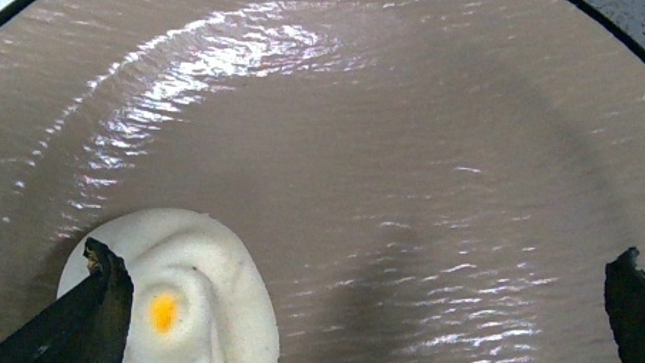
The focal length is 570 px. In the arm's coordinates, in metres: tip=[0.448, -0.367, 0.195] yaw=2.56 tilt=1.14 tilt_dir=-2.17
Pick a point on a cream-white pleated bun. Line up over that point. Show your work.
Cream-white pleated bun: pixel (201, 355)
Spot straight below the gripper: (335, 360)
Error right in the image ≈ -0.030 m
Error up in the image ≈ -0.007 m
Image right, in the arm's axes = (cos(yaw), sin(yaw)) = (cos(2.56), sin(2.56)) = (-0.836, 0.549)
Image up, in the arm's axes = (-sin(yaw), cos(yaw)) = (-0.549, -0.836)
Move = error right × image right + error up × image up = -0.030 × (-0.836, 0.549) + (-0.007) × (-0.549, -0.836) = (0.029, -0.011) m
New position = tip + move = (0.448, -0.367) + (0.029, -0.011) = (0.477, -0.378) m
Distance to move = √(0.029² + (-0.011)²) = 0.031 m
Lined up before the move (within 0.02 m)? 0.031 ≥ 0.02, so no
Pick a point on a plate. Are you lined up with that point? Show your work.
Plate: pixel (432, 141)
Spot straight below the gripper: (335, 360)
Error right in the image ≈ 0.030 m
Error up in the image ≈ 0.064 m
Image right, in the arm's axes = (cos(yaw), sin(yaw)) = (cos(2.56), sin(2.56)) = (-0.836, 0.549)
Image up, in the arm's axes = (-sin(yaw), cos(yaw)) = (-0.549, -0.836)
Move = error right × image right + error up × image up = 0.030 × (-0.836, 0.549) + 0.064 × (-0.549, -0.836) = (-0.060, -0.037) m
New position = tip + move = (0.448, -0.367) + (-0.060, -0.037) = (0.388, -0.404) m
Distance to move = √((-0.060)² + (-0.037)²) = 0.070 m
Lined up (within 0.02 m)? 0.070 ≥ 0.02, so no
